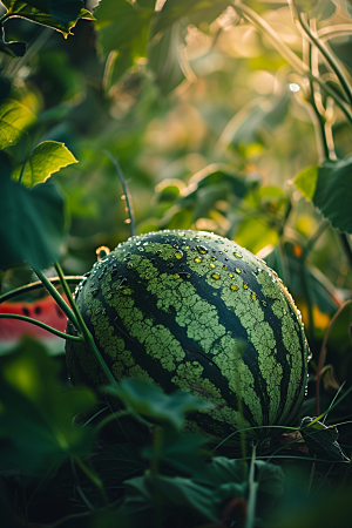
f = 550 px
What's the camera's distance to the plant stem at (83, 326) (cm)? No need to be exact. Write numbers in words.
Fifty-five centimetres

What's the range from the camera to the point at (322, 176) (cm)? No need to be exact. Write numbers in words.
Seventy-three centimetres

Which has more distance from the camera: the point at (298, 447) or the point at (25, 427)?
The point at (298, 447)

Report the depth value at the watermelon at (197, 329). Answer in cm. No need to be exact. Write numbers in words.
Fifty-eight centimetres

